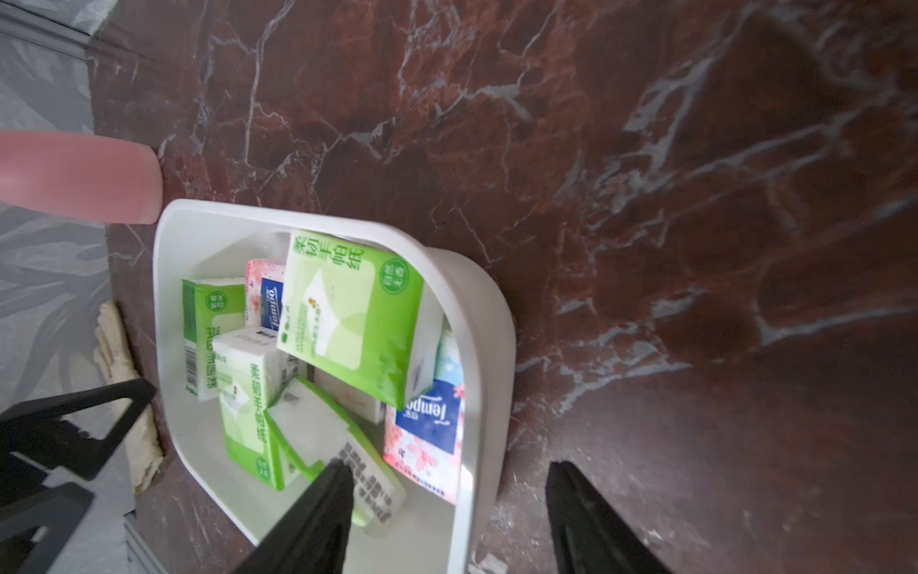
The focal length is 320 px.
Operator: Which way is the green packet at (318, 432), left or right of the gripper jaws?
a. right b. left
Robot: b
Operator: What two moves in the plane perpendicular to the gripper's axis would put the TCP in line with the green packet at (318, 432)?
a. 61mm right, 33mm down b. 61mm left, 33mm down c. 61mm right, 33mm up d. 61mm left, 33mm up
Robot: b
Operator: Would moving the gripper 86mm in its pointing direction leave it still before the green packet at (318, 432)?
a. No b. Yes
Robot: a
